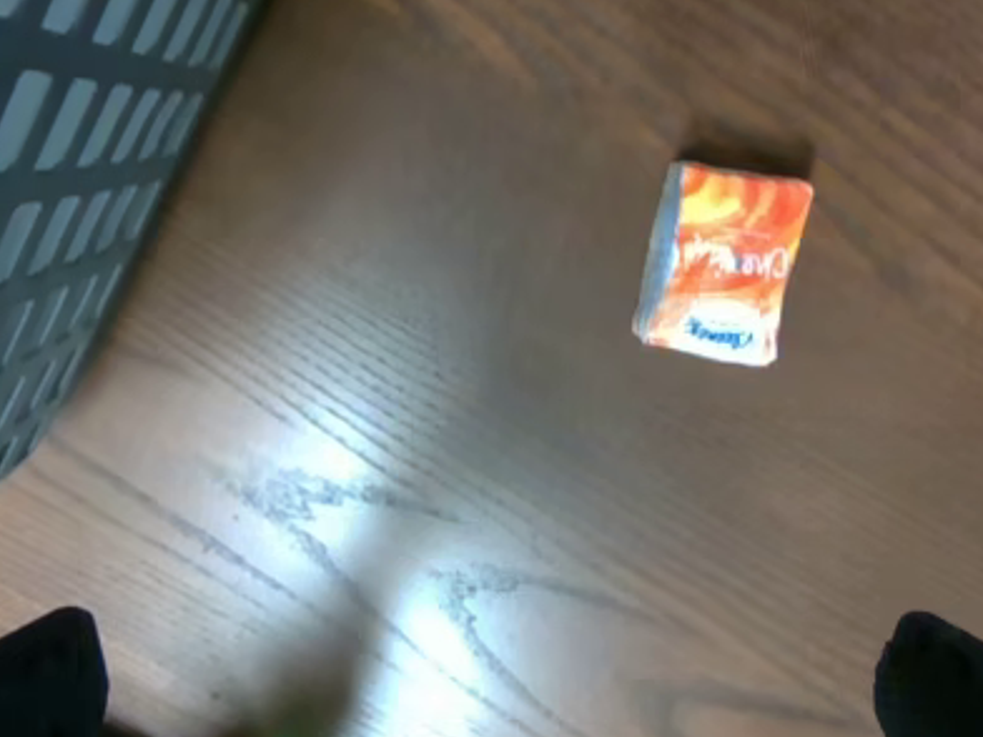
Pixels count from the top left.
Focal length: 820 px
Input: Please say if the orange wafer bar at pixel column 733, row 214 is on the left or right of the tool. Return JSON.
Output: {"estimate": "right"}
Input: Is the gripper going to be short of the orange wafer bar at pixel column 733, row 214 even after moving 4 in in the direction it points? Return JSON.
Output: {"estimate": true}
